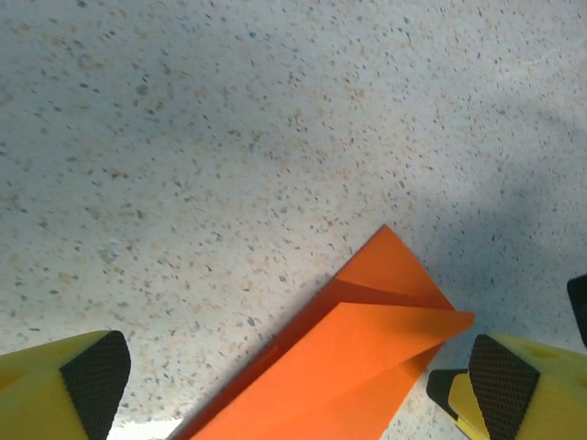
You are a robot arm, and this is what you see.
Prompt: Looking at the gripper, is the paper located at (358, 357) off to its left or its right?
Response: right

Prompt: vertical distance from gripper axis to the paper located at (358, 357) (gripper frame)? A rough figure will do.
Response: 8 cm down

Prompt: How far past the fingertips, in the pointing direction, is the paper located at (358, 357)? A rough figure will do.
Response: 7 cm

